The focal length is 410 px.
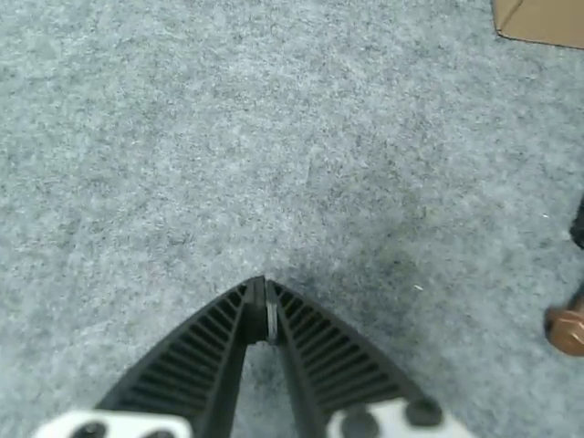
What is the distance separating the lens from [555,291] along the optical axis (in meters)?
0.186

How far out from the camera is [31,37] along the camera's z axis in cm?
20.8

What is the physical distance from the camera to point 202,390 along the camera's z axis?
0.086m

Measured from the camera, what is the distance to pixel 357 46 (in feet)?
0.753

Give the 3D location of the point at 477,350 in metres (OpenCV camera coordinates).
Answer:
(0.078, 0.055, 0.172)

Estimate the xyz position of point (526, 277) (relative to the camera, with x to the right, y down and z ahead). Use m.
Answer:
(0.107, 0.026, 0.187)

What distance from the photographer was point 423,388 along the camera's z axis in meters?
0.164

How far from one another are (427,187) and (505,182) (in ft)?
0.133

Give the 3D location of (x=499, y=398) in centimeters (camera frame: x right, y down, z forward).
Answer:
(8.4, 7.2, 16.6)

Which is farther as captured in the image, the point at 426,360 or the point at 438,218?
the point at 438,218

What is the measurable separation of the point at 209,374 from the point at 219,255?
0.089m

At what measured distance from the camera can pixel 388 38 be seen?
0.768 ft

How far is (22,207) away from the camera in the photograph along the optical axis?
0.174 m

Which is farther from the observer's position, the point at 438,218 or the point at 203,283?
the point at 438,218

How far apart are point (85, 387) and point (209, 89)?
143 millimetres

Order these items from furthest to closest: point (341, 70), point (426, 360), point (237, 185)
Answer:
point (341, 70)
point (237, 185)
point (426, 360)

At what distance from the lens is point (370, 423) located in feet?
0.244

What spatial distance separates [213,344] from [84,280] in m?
0.091

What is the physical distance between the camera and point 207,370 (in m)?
0.091

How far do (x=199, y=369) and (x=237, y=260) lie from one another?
0.283ft

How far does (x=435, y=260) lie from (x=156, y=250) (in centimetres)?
12.2

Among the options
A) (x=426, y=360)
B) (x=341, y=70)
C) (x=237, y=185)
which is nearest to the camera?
(x=426, y=360)

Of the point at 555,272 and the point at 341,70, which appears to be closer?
the point at 555,272
